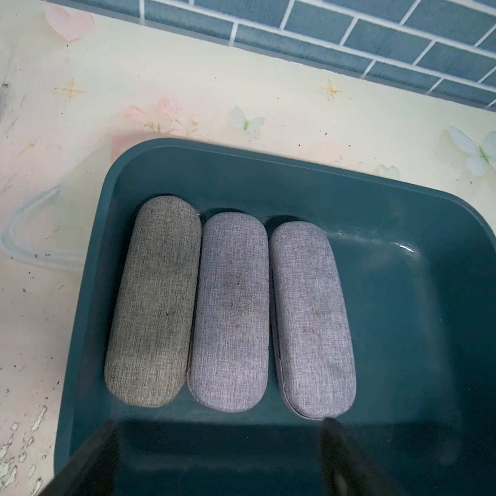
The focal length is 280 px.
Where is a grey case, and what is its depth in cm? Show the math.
Location: (152, 319)
Endpoints: (117, 296), (194, 305)
Apparent size = √((194 − 117)² + (305 − 296)²) = 78 px
Actual size ≈ 5.8 cm
Depth = focal length × actual size ÷ apparent size = 280 × 5.8 ÷ 78 = 20.8 cm
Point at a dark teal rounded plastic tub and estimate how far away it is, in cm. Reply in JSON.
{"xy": [447, 416], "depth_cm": 26.1}
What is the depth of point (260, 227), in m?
0.253
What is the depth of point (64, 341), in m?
0.225
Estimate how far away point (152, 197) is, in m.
0.251
